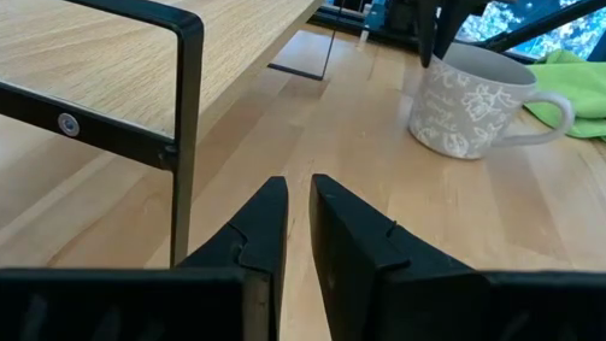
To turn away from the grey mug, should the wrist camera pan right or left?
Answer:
left
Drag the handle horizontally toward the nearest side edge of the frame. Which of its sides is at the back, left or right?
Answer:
left
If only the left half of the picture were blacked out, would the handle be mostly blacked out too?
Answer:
no
